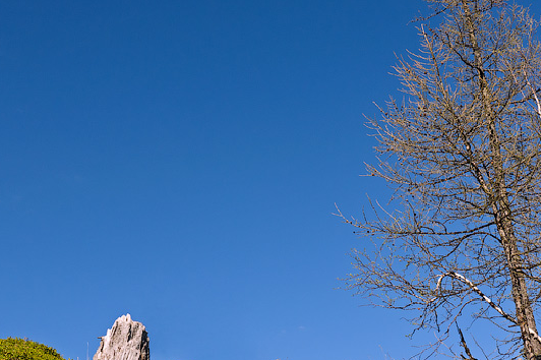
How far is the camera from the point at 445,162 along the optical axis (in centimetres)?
1412

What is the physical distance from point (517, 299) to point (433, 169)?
3.47m

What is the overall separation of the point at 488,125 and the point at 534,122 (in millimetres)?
2463

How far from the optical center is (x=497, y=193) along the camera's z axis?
14.1 meters

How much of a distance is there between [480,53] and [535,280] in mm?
5586

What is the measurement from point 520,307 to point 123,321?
9347mm

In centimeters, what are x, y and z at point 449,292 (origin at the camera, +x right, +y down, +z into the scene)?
(405, 258, 1389)

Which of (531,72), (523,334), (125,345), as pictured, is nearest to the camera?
(125,345)

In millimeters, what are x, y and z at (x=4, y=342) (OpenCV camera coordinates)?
(-6042, 3688, 12858)

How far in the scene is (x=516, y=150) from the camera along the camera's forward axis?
14.7m

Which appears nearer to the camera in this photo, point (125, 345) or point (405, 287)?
point (125, 345)

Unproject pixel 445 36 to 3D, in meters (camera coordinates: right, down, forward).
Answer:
(4.25, -3.51, 15.23)

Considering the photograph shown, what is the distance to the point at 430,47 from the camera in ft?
47.8

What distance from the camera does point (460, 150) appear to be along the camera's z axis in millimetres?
14127

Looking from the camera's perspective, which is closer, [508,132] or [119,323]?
[119,323]

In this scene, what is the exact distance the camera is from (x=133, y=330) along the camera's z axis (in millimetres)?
8765

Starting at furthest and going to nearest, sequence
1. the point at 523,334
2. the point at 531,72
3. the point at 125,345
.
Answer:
the point at 531,72
the point at 523,334
the point at 125,345

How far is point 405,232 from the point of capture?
14.1m

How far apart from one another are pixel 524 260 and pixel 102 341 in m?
9.79

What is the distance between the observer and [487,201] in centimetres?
1409

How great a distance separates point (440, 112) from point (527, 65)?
3486mm

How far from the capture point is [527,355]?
44.7ft
